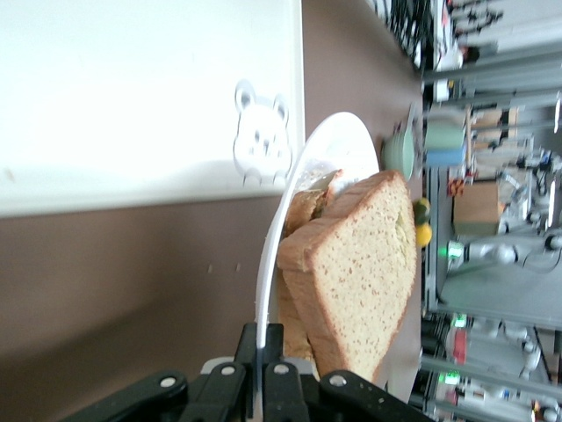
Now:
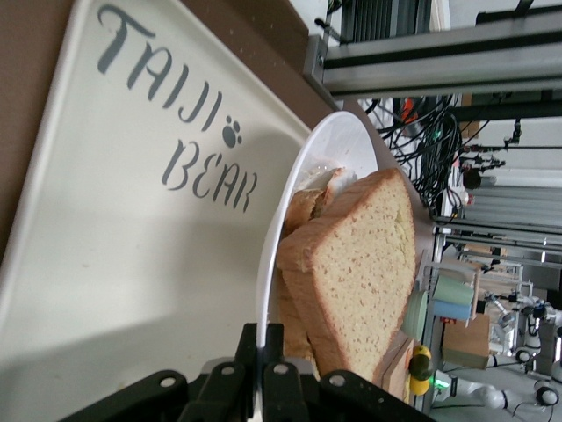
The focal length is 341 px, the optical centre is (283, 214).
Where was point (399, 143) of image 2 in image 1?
out of view
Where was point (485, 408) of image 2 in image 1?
[497, 266]
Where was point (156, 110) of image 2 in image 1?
out of view
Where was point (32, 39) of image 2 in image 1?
out of view
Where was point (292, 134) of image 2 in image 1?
out of view
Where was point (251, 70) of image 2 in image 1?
out of view
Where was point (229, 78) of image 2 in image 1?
out of view
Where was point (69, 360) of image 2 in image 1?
out of view
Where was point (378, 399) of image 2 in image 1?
on the gripper
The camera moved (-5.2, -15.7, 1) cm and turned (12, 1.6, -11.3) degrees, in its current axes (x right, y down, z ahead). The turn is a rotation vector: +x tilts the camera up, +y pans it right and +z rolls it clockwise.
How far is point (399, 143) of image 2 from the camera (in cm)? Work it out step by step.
Match in image 1: out of view, so can't triangulate
Depth: about 69.1 cm
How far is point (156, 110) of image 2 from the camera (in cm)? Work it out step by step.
Match in image 1: out of view, so can't triangulate
Depth: about 17.2 cm
